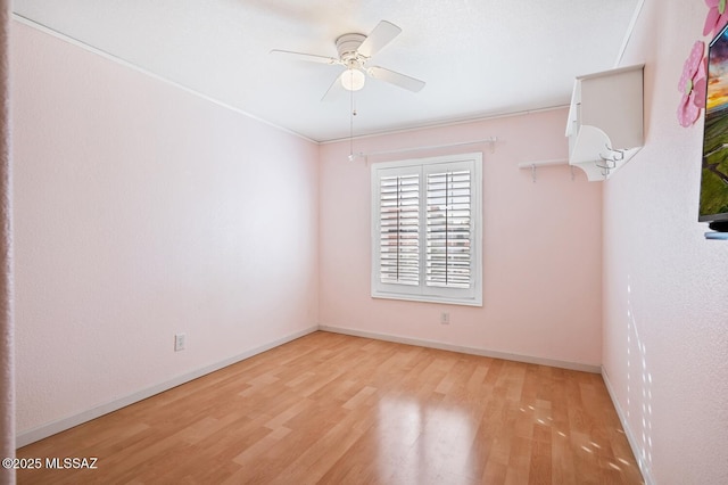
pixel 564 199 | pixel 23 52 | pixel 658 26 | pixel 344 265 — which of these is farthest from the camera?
pixel 344 265

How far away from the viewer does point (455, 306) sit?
3979 mm

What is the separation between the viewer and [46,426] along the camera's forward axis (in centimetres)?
225

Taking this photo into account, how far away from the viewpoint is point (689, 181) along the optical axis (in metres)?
1.31

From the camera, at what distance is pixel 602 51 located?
99.3 inches

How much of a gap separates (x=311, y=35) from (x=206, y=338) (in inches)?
105

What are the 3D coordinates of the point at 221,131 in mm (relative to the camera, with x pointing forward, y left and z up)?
(3461, 1374, 1067)

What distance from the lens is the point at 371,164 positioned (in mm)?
4512

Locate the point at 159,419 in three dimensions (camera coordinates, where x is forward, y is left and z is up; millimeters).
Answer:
(2486, 1411, -1223)

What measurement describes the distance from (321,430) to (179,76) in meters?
2.90

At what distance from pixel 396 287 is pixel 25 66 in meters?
3.64

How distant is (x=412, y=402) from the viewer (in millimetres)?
2756

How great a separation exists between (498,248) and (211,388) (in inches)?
119

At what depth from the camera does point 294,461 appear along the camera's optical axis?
2.03m

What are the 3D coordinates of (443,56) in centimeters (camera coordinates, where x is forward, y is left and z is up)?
(256, -56, 133)

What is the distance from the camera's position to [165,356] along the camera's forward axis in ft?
9.71

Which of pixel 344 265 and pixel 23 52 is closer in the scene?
pixel 23 52

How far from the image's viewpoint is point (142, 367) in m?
2.79

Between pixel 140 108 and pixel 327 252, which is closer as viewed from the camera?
pixel 140 108

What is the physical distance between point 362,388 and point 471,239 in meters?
1.92

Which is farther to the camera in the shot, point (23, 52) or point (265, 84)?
point (265, 84)

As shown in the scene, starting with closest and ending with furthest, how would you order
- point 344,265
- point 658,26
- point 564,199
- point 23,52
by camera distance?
point 658,26
point 23,52
point 564,199
point 344,265

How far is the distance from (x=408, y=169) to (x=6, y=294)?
13.4ft
